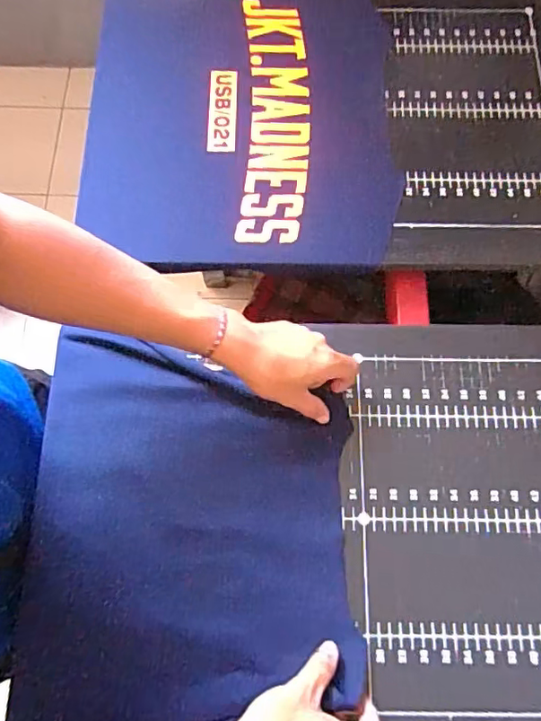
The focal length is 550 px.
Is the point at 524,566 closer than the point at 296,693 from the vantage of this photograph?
No

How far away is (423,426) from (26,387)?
1.452 ft

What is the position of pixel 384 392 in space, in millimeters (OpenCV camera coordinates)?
(120, 25, 582)

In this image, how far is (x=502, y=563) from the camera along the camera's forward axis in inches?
21.62

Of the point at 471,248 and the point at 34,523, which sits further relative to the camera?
the point at 471,248

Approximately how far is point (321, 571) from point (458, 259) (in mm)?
369

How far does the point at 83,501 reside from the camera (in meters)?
0.571

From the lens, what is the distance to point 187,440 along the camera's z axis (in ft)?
1.912

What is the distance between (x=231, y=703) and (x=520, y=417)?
385 mm

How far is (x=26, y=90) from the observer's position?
1746 millimetres

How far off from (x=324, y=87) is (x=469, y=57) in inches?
7.96

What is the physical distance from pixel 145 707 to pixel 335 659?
0.174 m

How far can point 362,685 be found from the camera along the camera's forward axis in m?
0.511

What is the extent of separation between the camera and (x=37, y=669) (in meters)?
0.533

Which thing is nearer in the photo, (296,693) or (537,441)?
(296,693)

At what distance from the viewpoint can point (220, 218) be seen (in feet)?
2.045

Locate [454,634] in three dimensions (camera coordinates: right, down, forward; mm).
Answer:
(170, 243, 537)

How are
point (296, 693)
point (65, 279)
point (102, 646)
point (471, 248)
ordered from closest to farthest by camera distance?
point (65, 279) → point (296, 693) → point (102, 646) → point (471, 248)

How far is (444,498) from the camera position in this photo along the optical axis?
0.561 meters

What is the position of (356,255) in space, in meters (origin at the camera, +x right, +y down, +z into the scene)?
(0.099, -0.129, 0.617)

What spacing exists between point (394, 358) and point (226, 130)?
348mm

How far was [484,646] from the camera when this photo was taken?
0.537 metres

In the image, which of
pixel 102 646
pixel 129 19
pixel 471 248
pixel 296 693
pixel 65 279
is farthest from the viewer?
pixel 129 19
